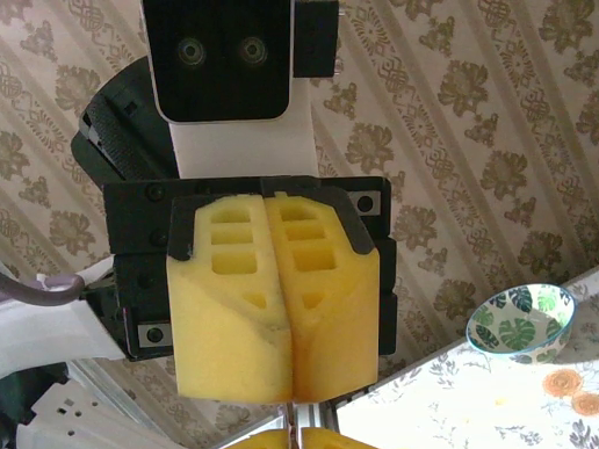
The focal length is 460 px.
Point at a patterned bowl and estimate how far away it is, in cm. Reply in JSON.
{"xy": [521, 325], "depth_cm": 57.3}
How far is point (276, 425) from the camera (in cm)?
73.8
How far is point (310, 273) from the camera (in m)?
0.101
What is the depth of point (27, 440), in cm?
39.1
